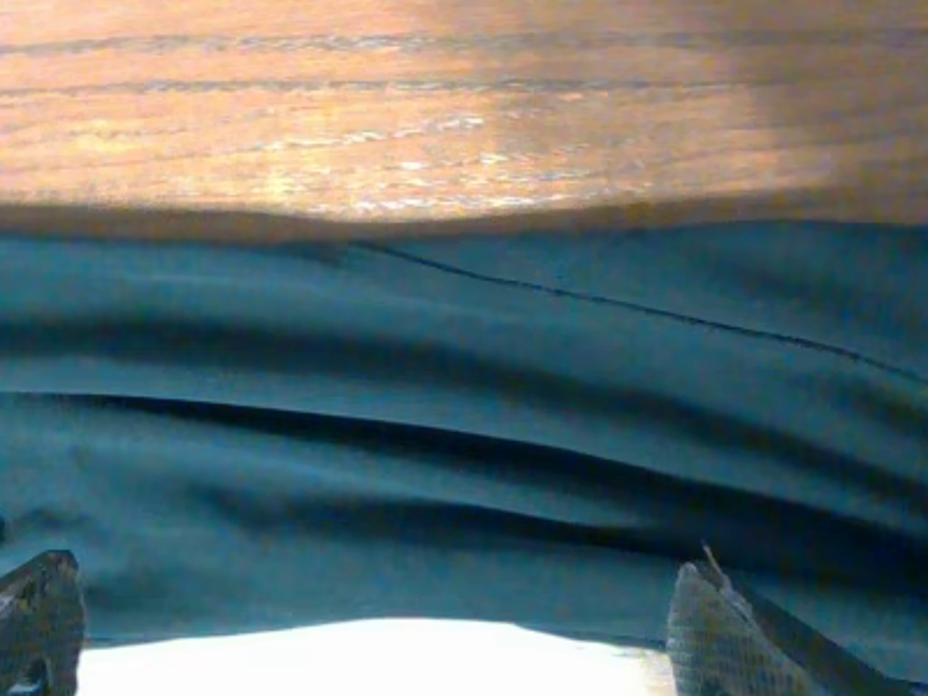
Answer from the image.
How big is the sideways gap from the hand to the dark garment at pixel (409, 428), and which way? Use mm. Reply in plain English.
To line the gripper up with the dark garment, it needs to move 8 mm right.
With 200 mm more along my pointing direction, would I still be short of the dark garment?
no
